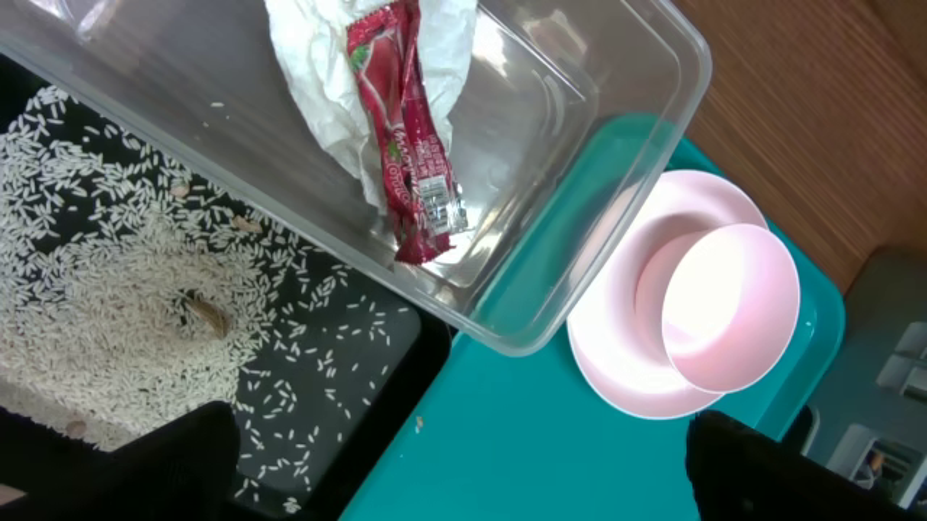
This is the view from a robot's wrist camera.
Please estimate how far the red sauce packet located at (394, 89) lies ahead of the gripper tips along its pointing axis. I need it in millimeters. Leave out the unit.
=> 189
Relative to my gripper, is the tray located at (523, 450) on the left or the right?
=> right
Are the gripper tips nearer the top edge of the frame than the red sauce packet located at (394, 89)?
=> no
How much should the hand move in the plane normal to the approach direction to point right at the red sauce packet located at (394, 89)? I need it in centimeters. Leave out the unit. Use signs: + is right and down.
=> (-3.7, -4.5)
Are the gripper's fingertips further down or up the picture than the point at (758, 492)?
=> up
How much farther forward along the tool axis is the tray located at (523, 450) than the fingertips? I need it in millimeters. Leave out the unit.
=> 180
